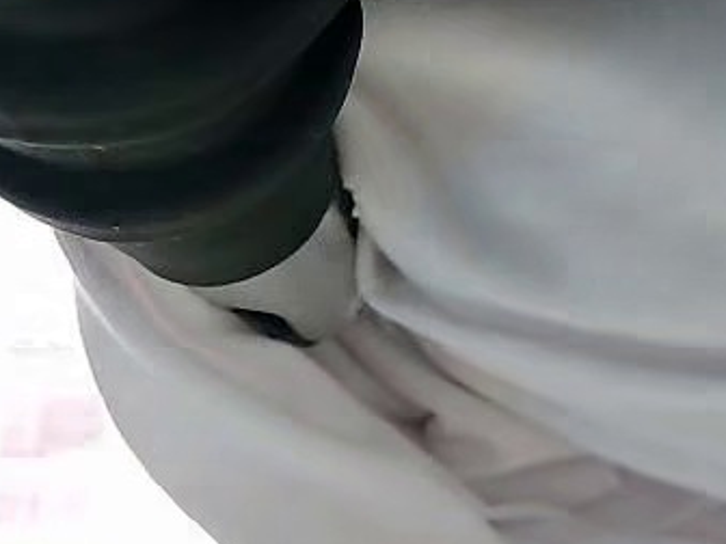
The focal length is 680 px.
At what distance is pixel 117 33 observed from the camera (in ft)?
0.170

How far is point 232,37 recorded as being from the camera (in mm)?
55

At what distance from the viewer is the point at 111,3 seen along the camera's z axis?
49 millimetres

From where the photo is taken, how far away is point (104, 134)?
5.8 cm

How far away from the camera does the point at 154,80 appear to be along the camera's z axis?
5.5cm

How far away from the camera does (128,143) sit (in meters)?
0.061

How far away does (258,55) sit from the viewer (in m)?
0.057

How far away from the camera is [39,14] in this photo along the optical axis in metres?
0.050
